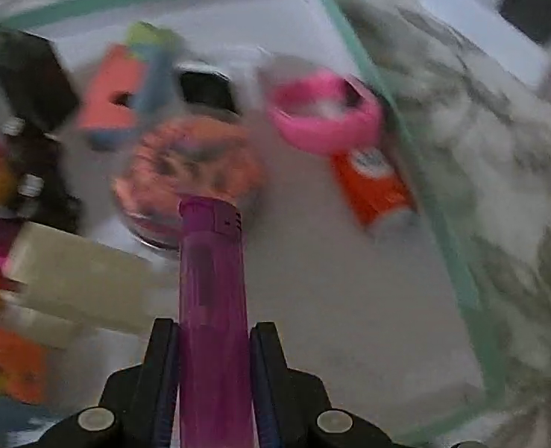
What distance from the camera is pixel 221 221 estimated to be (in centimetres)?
13.8

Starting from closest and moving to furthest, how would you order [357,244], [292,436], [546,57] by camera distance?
[292,436] < [357,244] < [546,57]

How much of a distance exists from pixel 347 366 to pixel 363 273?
0.139ft

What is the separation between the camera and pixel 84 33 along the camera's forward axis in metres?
0.284

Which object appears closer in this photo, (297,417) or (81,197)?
(297,417)

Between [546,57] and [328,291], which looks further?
[546,57]

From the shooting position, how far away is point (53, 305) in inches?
5.73

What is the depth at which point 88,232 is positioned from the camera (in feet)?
0.679

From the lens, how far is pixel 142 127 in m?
0.222

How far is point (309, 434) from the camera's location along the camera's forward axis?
0.265ft

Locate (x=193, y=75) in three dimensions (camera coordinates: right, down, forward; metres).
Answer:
(-0.039, -0.074, 0.216)

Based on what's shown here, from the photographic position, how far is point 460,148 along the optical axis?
242 millimetres

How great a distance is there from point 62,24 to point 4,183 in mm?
164

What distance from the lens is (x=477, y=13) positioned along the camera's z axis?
0.276 meters

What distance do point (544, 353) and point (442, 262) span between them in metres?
0.069

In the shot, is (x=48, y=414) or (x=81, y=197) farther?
(x=81, y=197)

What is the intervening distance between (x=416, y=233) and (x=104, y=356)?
0.150 m

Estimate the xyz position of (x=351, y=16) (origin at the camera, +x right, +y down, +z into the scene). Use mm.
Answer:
(57, -145, 298)

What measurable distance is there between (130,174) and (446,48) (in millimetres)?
228

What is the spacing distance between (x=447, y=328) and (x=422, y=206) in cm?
5.5

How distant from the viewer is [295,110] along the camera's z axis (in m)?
0.228

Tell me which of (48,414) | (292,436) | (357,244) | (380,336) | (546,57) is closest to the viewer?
(292,436)

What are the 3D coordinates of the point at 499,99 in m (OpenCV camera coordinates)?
(0.147, -0.078, 0.263)
